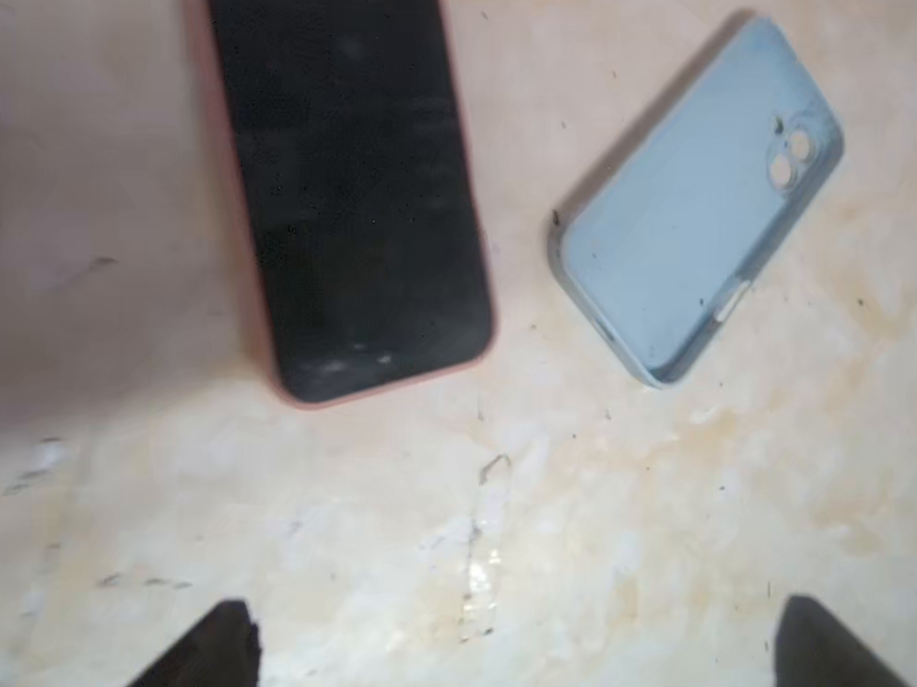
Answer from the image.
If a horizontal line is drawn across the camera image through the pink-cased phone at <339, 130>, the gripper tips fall below it.
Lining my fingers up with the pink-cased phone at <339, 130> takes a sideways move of 5 centimetres to the left.
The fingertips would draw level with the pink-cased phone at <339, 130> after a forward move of 13 centimetres.
